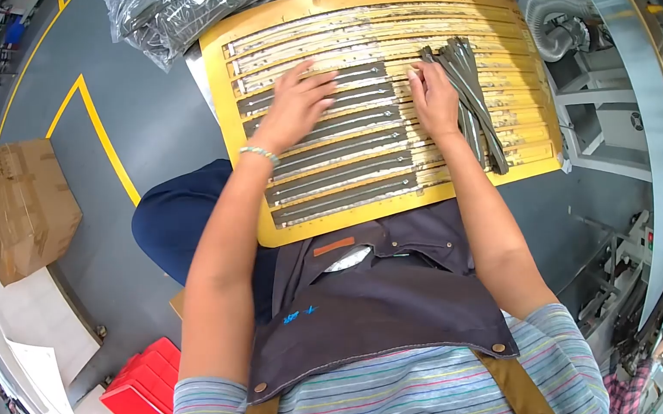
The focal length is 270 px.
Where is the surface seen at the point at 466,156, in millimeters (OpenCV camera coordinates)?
(212, -85, 377)

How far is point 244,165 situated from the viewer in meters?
0.350

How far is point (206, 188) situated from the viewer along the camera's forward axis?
0.416 metres

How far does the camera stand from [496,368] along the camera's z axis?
0.519ft

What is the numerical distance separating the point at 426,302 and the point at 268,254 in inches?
11.87

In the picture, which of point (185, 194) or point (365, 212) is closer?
point (185, 194)

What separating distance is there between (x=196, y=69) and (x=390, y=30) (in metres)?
0.363

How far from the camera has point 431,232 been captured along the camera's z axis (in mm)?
443

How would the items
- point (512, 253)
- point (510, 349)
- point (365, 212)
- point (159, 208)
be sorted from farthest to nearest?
point (365, 212) → point (159, 208) → point (512, 253) → point (510, 349)

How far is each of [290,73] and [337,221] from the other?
0.263 m

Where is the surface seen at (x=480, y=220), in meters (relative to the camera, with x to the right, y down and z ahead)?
(0.219, 0.015, 0.348)

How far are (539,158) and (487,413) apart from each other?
54.2 centimetres

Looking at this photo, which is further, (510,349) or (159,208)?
(159,208)

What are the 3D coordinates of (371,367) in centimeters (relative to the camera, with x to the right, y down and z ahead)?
(3.4, 13.4, 19.3)

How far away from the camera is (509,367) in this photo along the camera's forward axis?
0.154m

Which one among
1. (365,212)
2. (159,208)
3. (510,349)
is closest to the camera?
(510,349)

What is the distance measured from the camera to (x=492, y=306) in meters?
0.213

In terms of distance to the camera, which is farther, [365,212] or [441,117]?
[365,212]

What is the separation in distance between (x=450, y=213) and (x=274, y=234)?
12.79 inches

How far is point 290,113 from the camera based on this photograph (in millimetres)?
372

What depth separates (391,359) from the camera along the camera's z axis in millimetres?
198

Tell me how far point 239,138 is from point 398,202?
294 mm

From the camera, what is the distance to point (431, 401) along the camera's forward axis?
160 mm
